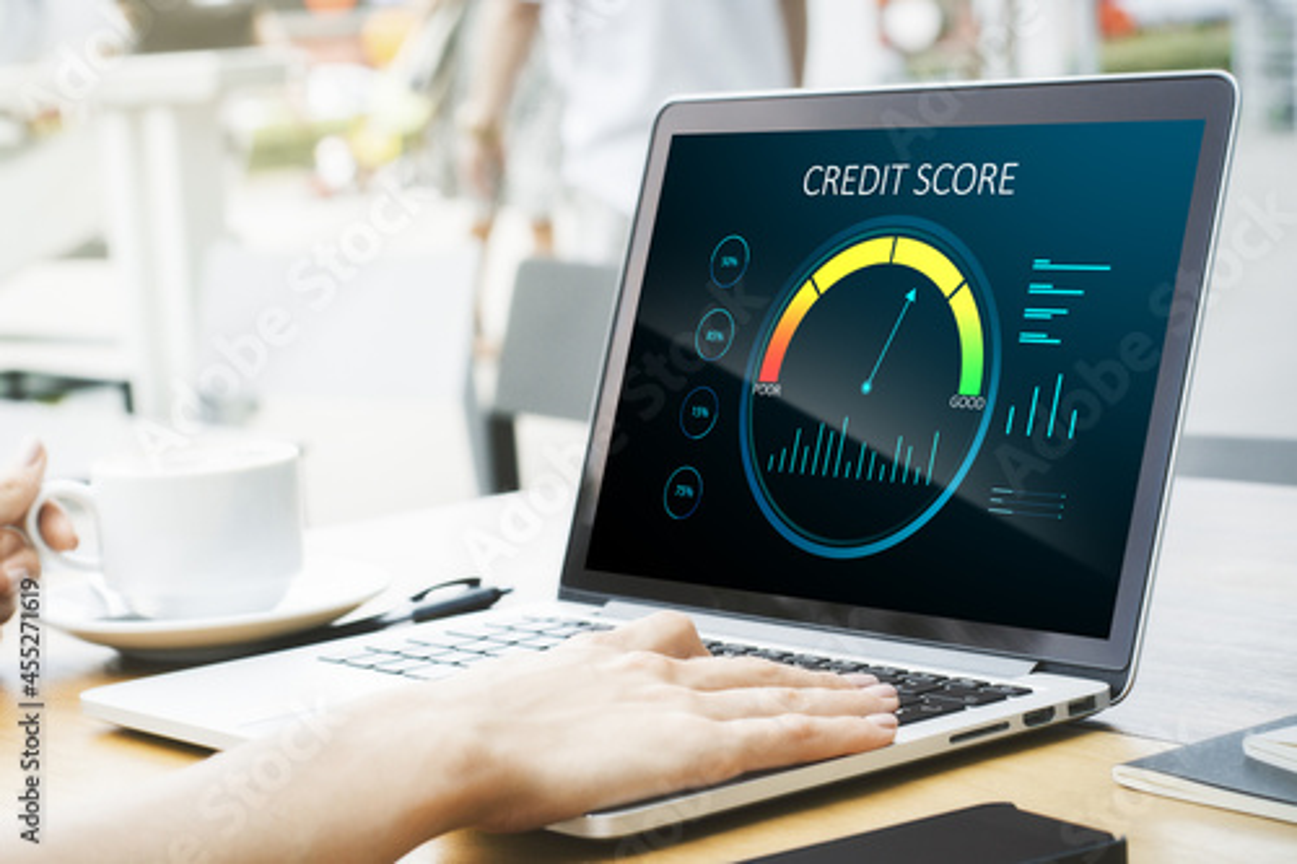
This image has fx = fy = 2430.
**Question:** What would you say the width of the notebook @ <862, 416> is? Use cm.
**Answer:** About 26.5 cm, judging by the image.

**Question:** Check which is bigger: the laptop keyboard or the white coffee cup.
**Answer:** The laptop keyboard is larger.

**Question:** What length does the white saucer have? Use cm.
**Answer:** Roughly 13.4 cm at its longest.

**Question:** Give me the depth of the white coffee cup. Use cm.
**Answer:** I'd estimate 94.6 cm.

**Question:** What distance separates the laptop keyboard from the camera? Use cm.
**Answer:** Estimated at 91.1 cm.

